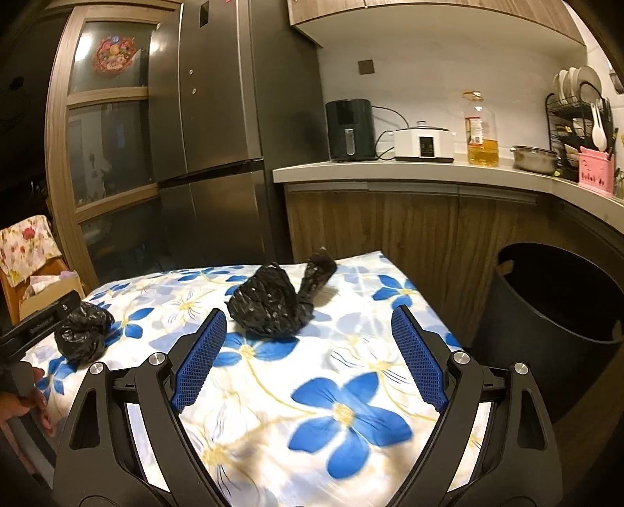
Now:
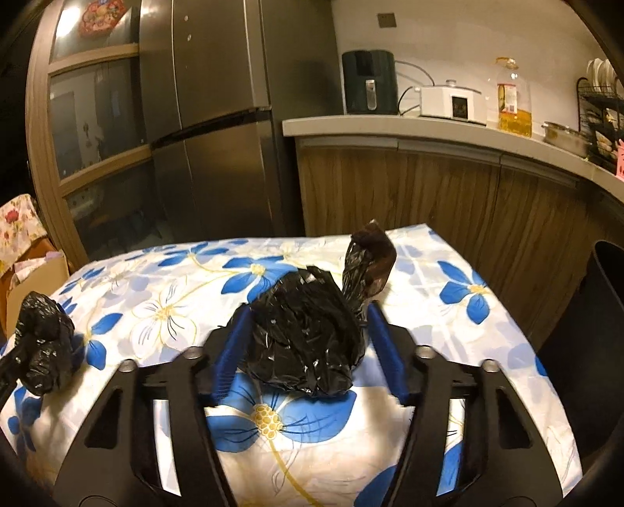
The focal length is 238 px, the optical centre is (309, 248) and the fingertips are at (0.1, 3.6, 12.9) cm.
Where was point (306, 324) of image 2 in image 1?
[269, 291]
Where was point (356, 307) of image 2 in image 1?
[303, 294]
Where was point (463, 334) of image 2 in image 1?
[383, 317]
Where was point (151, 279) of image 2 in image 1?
[174, 287]
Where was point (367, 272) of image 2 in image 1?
[317, 279]
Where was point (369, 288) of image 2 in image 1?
[317, 288]
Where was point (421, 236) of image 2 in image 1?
[373, 259]
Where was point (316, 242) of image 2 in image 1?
[294, 267]
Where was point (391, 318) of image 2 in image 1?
[332, 308]
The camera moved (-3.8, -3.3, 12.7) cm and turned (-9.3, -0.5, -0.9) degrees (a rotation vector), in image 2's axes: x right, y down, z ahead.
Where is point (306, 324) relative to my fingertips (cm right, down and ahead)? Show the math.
In image 1: (269, 291)
Lens distortion: small
Without the rotation = (269, 291) rotated by (9.3, 0.5, 0.9) degrees = (271, 251)
Disparity in y = 251 − 324 = -73 px
Pixels from centre = 251 − 248 = 3 px
Depth = (focal length × move down − pixels from centre × move ahead) / disparity = (238 × (-3.3) − 3 × 12.7) / (-73) = (-785.4 − 38.1) / (-73) = -823.5 / (-73) = 11.3 cm
Right of the camera = (x − centre x) × depth / focal length = (306 − 309) × 11.3 / 238 = -0.1 cm
Down from the camera = (y − centre y) × depth / focal length = (324 − 248) × 11.3 / 238 = 3.6 cm
Offset = (right, down, depth) − fingertips = (-0.1, 3.6, 11.3) − (0.1, 3.6, 12.9) = (-0.2, 0.0, -1.6) cm
Between the fingers? yes
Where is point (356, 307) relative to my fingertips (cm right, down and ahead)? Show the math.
In image 1: (303, 294)
Lens distortion: small
Without the rotation = (303, 294) rotated by (9.3, 0.5, 0.9) degrees = (305, 255)
Disparity in y = 255 − 307 = -52 px
Pixels from centre = 255 − 248 = 7 px
Depth = (focal length × move down − pixels from centre × move ahead) / disparity = (238 × (-3.3) − 7 × 12.7) / (-52) = (-785.4 − 88.9) / (-52) = -874.3 / (-52) = 16.8 cm
Right of the camera ≈ 3.5 cm
Down from the camera ≈ 4.4 cm
Offset = (right, down, depth) − fingertips = (3.5, 4.4, 16.8) − (0.1, 3.6, 12.9) = (3.4, 0.8, 3.9) cm
Between the fingers? no
